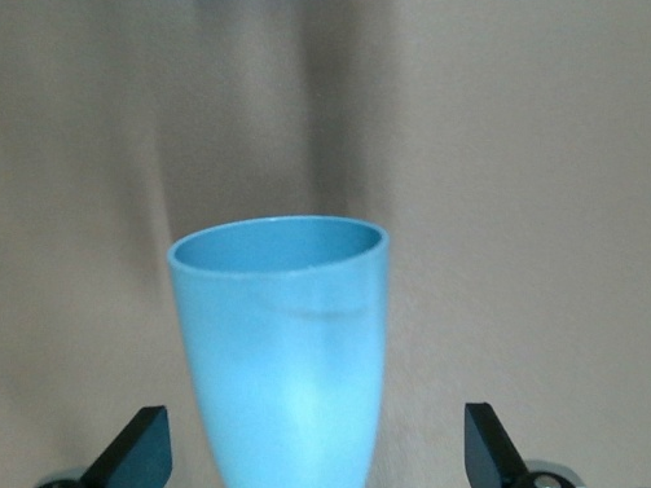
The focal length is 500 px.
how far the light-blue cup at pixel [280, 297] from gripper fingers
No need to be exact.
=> It measures 5 cm.
